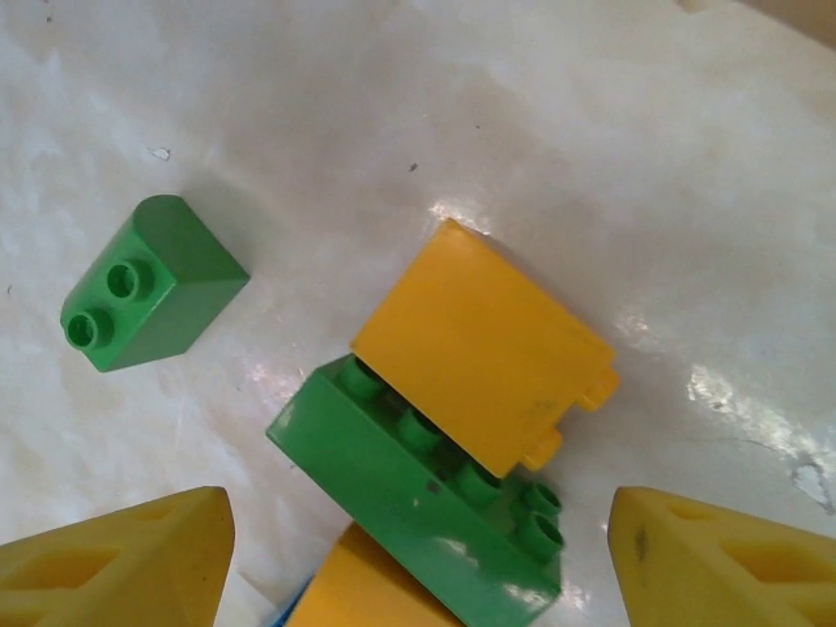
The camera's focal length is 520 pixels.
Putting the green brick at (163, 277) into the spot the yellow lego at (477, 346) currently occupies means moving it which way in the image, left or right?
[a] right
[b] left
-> [a] right
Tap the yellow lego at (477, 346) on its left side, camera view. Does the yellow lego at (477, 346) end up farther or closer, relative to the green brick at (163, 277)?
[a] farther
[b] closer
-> [a] farther
